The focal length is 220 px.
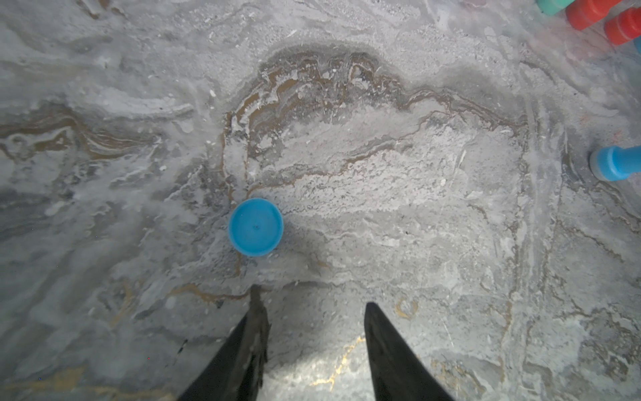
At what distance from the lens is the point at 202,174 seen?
0.115 m

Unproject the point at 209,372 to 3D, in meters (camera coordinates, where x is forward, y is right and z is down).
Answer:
(0.061, -0.029, 0.047)

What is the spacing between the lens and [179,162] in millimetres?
113

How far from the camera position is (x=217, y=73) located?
0.407 ft

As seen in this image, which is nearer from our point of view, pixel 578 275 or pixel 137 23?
pixel 137 23

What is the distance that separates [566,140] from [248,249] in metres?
0.258

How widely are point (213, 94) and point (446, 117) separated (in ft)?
0.498

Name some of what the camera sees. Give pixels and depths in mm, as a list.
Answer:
- loose blue cap [255, 227]: 112 mm
- table [416, 208]: 142 mm

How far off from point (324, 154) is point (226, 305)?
9.0 cm

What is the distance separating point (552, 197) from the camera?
17.1 cm

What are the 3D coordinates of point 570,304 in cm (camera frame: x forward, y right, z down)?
(16.0, 18.2, 7.8)

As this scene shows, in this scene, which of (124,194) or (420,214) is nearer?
(124,194)

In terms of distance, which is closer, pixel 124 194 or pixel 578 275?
pixel 124 194

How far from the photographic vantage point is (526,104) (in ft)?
0.587

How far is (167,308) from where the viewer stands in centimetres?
10.3

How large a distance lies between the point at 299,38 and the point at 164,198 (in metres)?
0.116

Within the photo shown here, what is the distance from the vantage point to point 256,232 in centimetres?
11.2

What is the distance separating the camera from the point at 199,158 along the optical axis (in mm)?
116
